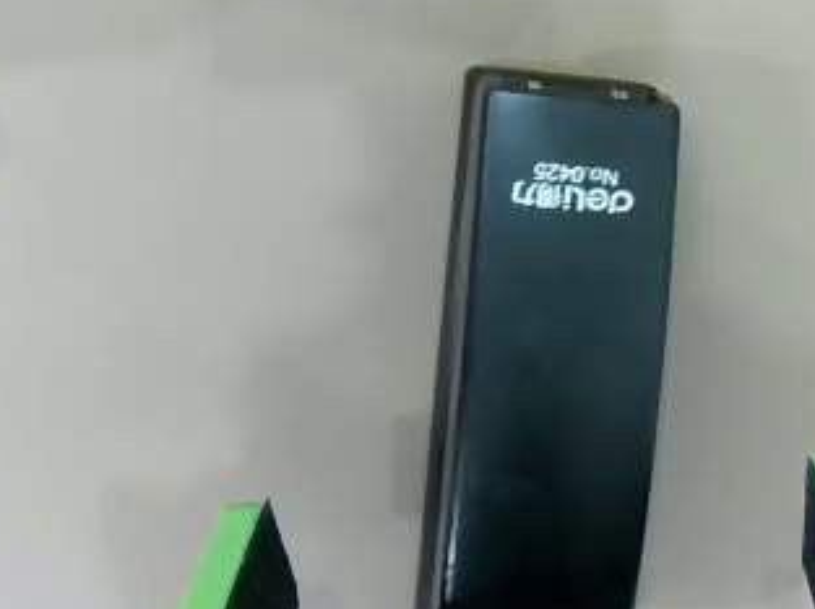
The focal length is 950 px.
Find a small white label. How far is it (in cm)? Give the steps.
Location: (558, 188)
Edges: (514, 183), (629, 192)
Apparent size = √((629 - 514)² + (192 - 183)²) = 115 px
Physical size ≈ 1.5 cm
Depth = focal length × physical size / apparent size = 950 × 1.5 / 115 = 12.4 cm
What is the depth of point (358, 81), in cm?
16.0
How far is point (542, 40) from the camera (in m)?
0.158
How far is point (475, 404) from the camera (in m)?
0.129
